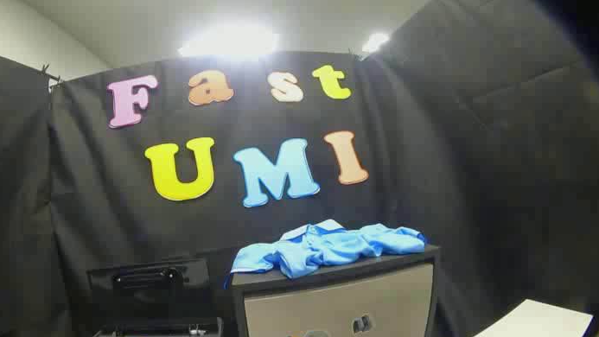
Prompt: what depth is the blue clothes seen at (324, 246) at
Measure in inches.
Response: The camera is 19.4 inches from the blue clothes seen at (324, 246).

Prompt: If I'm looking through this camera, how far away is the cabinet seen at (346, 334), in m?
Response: Depth: 0.421 meters.

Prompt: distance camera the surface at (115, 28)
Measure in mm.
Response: Approximately 1986 millimeters.

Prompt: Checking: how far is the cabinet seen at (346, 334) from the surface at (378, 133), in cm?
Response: Roughly 130.1 centimeters in a straight line.

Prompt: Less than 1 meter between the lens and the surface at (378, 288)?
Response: Yep.

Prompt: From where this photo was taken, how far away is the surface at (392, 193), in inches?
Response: 57.0 inches or so.

